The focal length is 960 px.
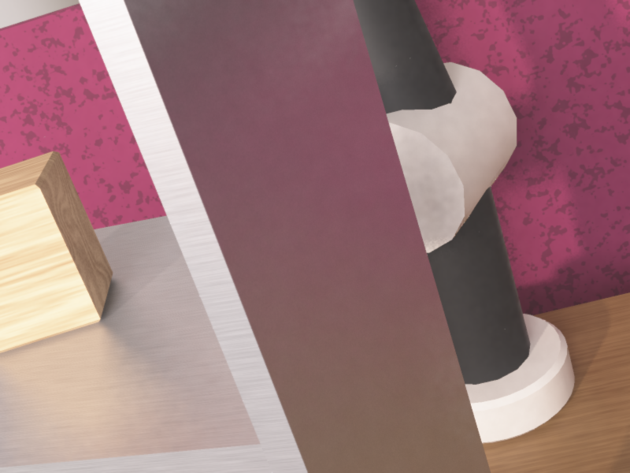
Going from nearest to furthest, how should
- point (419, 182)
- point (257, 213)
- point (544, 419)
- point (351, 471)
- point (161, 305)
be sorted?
1. point (257, 213)
2. point (351, 471)
3. point (161, 305)
4. point (419, 182)
5. point (544, 419)

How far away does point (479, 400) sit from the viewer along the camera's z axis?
0.66 m

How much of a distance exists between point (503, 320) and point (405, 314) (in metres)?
0.31

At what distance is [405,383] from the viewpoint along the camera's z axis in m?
0.35

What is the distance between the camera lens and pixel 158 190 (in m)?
0.22

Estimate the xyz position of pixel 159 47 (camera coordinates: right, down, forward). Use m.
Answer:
(-0.035, -0.042, 0.215)

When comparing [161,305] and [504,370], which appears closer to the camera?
[161,305]

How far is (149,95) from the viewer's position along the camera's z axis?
0.21 m

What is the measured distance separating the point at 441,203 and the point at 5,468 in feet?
1.19

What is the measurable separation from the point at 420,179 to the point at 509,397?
0.561 feet

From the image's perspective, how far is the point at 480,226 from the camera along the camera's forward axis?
0.63 metres

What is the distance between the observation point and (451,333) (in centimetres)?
66.1

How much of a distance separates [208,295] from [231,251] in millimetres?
12

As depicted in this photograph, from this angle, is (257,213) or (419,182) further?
(419,182)

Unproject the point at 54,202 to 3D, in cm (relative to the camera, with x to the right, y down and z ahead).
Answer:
(-9.3, -1.2, 34.3)

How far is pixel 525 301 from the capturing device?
40.14 inches

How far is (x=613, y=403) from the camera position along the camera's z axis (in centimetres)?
66.6

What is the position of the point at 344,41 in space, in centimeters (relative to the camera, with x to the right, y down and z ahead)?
(1.1, -7.1, 34.8)

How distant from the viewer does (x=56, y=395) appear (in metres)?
0.31

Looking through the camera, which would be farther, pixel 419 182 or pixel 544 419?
pixel 544 419

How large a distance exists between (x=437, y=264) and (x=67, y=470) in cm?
39.3

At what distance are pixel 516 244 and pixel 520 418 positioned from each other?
362 mm

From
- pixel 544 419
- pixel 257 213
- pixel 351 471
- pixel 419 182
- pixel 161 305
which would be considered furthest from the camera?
pixel 544 419
